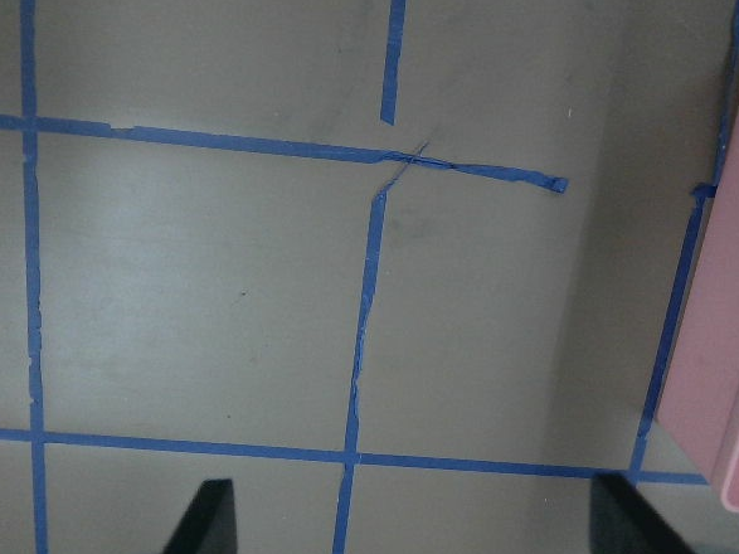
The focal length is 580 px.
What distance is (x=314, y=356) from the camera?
45.4 cm

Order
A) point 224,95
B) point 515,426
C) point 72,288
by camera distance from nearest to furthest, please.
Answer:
point 224,95
point 72,288
point 515,426

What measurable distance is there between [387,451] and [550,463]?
138mm

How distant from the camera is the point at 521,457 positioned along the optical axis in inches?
19.08

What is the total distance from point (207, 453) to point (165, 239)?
6.93 inches

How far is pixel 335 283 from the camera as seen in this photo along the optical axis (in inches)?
17.34

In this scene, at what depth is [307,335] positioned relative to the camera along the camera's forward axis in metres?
0.45

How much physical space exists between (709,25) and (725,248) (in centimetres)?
15.7

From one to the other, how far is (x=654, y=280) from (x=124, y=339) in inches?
16.10

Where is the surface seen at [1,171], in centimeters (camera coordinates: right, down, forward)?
(-25.9, -7.4, 40.8)

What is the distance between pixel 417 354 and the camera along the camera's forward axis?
0.46m

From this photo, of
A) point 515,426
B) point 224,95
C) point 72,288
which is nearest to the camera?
point 224,95

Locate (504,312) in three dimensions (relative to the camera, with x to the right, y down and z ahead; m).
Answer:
(0.104, 0.028, 0.453)

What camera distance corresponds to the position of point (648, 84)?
16.42 inches

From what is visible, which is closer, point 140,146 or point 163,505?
point 140,146

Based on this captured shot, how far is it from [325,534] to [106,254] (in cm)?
28.9

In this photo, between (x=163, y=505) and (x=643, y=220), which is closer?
(x=643, y=220)

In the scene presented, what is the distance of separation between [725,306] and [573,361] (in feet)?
0.37

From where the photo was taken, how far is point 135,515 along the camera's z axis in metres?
0.48

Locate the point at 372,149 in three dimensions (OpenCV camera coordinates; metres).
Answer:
(0.002, -0.091, 0.418)

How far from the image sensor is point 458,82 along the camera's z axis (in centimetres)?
41.0

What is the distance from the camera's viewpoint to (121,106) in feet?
1.32
